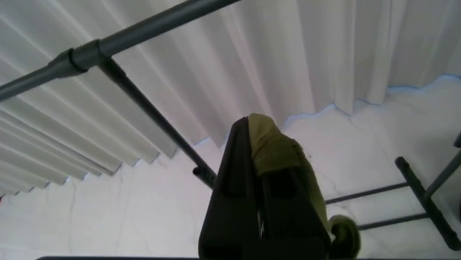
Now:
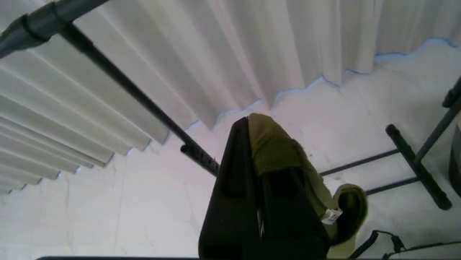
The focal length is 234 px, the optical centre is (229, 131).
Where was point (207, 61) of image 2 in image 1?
[221, 81]
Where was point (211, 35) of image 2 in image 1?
[227, 58]
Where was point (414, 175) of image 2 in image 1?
[423, 211]
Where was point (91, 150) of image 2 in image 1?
[100, 158]
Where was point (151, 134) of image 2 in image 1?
[160, 148]
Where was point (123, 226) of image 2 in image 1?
[125, 237]
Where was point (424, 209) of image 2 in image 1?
[434, 248]
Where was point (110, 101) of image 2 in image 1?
[125, 113]
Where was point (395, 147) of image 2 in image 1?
[404, 180]
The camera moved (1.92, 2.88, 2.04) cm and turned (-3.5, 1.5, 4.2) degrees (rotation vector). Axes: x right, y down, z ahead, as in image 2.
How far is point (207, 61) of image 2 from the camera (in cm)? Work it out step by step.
In image 1: (221, 81)
Lens distortion: small
Without the rotation = (221, 81) rotated by (3.5, -1.5, -4.2) degrees = (210, 67)
Parallax in y = 67 - 61 = 6 px, too small to triangulate
Estimated depth ≈ 119.9 cm
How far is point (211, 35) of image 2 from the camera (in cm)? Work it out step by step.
In image 1: (227, 58)
Lens distortion: small
Without the rotation = (227, 58) rotated by (3.5, -1.5, -4.2) degrees = (215, 43)
Parallax in y = 43 - 35 = 8 px, too small to triangulate
Estimated depth ≈ 107.8 cm
